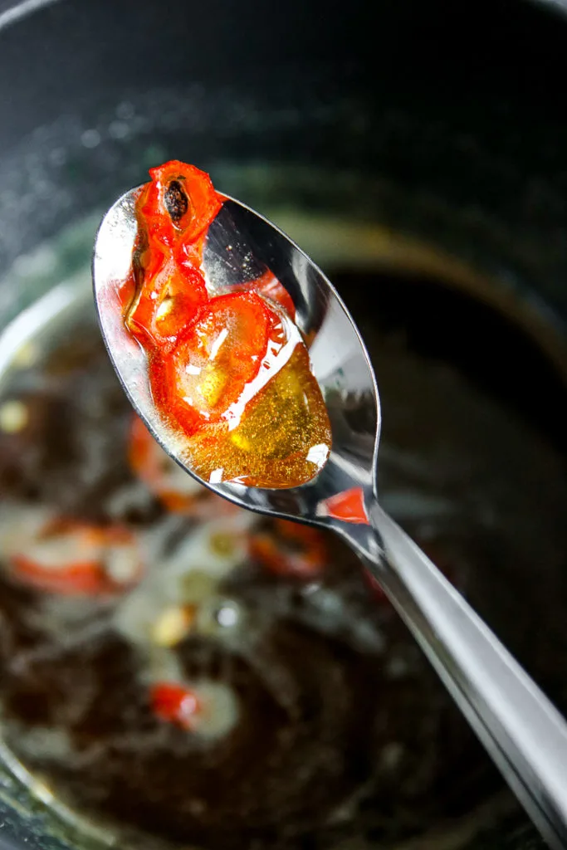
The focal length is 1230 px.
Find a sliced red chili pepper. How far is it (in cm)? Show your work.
Location: (212, 360)
Opposite edges: (172, 417), (258, 295)
Span in the image = √((258 - 172)² + (417 - 295)²) = 149 px
Real span ≈ 1.9 cm
Depth = focal length × real span / span in the image = 1230 × 1.9 / 149 = 15.7 cm
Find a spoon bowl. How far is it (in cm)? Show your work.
Location: (315, 321)
Opposite edges: (118, 199), (373, 490)
Span in the image = √((373 - 118)² + (490 - 199)²) = 387 px
Real span ≈ 5.3 cm
Depth = focal length × real span / span in the image = 1230 × 5.3 / 387 = 16.8 cm
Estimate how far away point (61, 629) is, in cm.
19.7
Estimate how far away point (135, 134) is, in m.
0.22
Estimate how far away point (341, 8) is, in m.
0.20
